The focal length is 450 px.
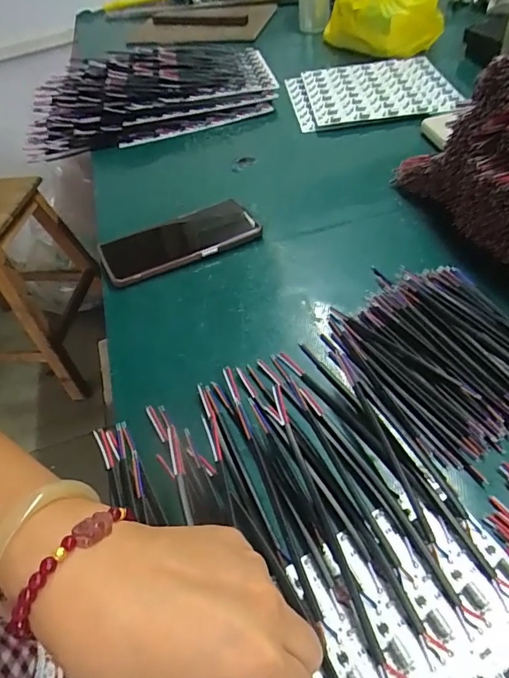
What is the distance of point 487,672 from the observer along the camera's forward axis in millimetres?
219

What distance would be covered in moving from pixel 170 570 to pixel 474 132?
1.347 feet

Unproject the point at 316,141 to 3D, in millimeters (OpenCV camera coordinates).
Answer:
(89, -285, 645)

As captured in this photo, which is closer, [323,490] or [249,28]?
[323,490]

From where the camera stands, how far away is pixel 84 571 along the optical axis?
0.18 meters

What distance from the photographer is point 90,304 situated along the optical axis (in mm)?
1463

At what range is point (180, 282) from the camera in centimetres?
43.9

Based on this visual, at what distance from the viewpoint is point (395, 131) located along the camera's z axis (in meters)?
0.62

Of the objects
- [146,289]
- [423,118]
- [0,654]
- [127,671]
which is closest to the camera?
[127,671]

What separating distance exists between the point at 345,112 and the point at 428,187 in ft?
0.77

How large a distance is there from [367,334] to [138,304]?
211 millimetres

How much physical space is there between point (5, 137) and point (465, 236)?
1.33 metres

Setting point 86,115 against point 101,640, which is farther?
point 86,115

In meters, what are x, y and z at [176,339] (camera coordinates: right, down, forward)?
(-0.068, 0.000, 0.386)

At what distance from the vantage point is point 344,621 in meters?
0.24

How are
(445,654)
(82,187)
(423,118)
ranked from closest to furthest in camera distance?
(445,654) → (423,118) → (82,187)

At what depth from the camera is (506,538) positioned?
25.7cm

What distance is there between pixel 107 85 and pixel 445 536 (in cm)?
75.8

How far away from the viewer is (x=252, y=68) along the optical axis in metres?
0.74

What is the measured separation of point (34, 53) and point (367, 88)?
996mm

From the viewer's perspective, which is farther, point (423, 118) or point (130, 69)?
point (130, 69)

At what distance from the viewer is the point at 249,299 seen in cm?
41.6

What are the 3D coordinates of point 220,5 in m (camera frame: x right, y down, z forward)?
(-0.081, -0.791, 1.061)
